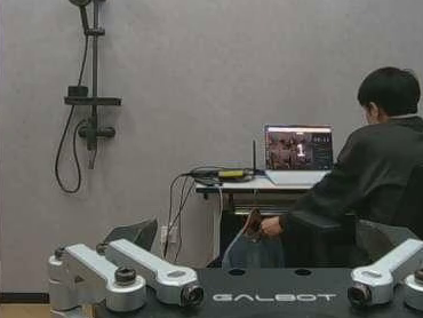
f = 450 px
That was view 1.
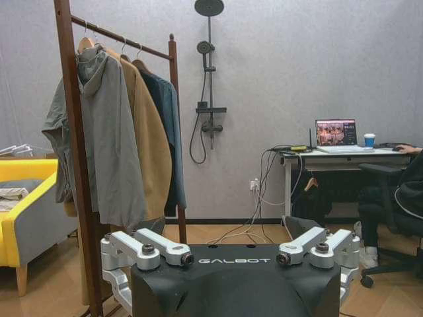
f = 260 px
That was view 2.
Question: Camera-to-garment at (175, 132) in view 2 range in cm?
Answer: about 121 centimeters

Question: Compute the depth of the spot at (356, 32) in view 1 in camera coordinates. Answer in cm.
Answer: about 231 centimeters

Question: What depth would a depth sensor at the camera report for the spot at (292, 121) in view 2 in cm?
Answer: about 236 centimeters

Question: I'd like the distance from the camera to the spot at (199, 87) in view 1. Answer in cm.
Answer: about 236 centimeters

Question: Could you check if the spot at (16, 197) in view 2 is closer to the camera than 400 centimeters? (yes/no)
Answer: yes

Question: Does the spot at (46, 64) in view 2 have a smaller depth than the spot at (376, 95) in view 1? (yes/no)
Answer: no

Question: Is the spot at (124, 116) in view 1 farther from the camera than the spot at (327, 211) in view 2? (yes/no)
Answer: yes

